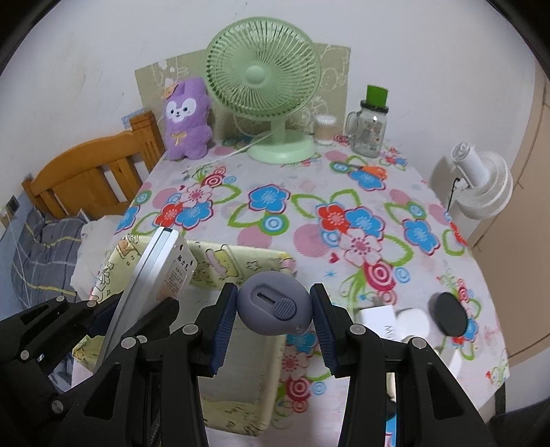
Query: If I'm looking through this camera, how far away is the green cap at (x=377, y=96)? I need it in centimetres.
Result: 36.6 cm
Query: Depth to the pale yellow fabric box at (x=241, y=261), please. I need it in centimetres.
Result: 19.8 cm
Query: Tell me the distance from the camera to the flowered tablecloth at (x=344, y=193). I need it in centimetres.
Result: 39.1 cm
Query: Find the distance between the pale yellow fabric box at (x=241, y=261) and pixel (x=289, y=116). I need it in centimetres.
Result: 50.8 cm
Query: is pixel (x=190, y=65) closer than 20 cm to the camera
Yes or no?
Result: no
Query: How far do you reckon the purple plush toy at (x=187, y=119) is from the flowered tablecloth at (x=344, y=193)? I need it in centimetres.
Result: 40.6 cm
